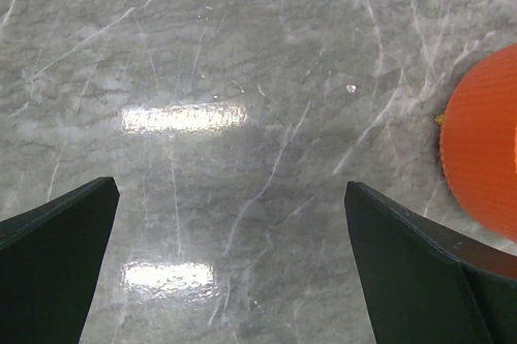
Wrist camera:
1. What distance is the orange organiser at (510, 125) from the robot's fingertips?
167 mm.
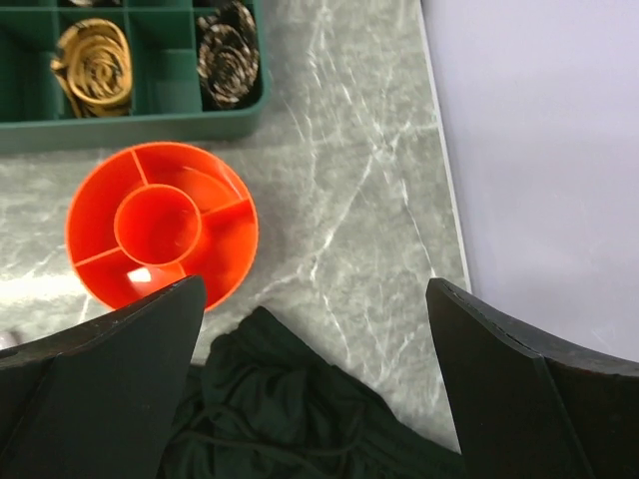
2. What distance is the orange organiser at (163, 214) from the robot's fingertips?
273 mm.
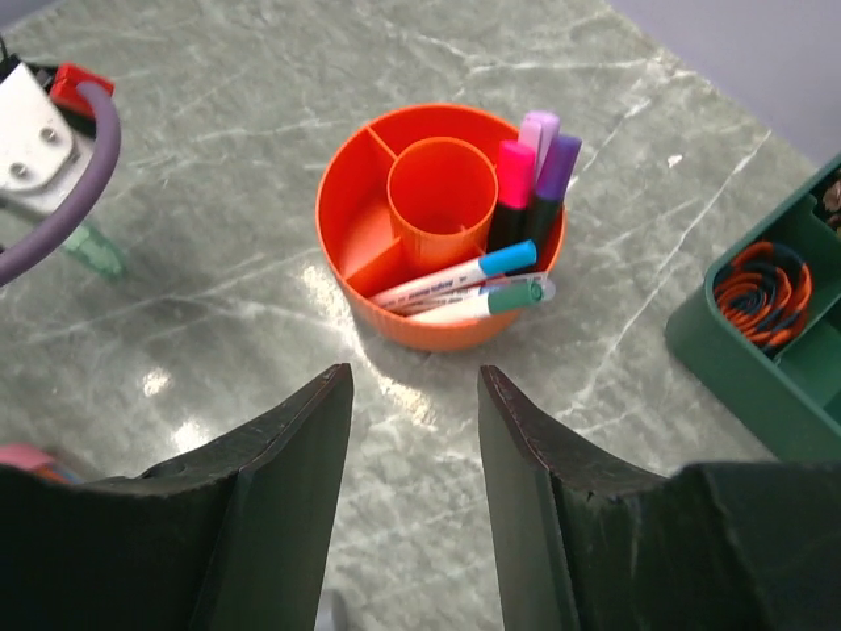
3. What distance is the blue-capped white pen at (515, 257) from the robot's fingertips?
149 mm.
